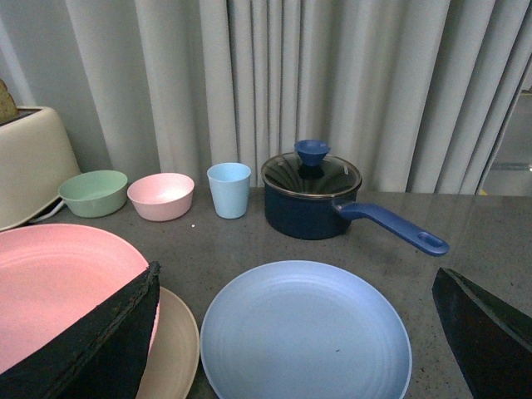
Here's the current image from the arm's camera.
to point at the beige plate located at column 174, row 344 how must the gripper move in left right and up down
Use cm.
10.5 centimetres to the left, 23.5 centimetres down
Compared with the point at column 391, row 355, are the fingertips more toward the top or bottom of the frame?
top
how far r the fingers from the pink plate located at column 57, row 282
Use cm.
roughly 36.0 centimetres
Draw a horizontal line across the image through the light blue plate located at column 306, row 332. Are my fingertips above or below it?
above
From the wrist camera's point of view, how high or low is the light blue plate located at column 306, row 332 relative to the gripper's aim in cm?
25.1 centimetres down
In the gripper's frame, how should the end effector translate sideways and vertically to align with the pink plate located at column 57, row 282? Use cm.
23.9 centimetres to the left, 18.7 centimetres down
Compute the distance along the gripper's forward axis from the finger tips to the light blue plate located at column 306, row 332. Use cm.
roughly 18.1 centimetres
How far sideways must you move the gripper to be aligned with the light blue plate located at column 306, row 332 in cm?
3.8 centimetres to the right
